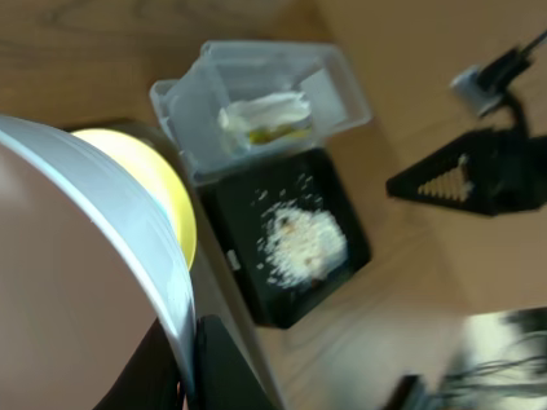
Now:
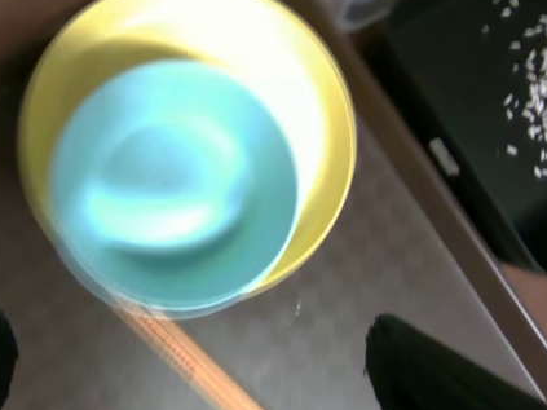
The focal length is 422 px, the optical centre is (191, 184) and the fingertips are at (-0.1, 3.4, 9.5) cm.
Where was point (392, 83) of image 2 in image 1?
[214, 218]
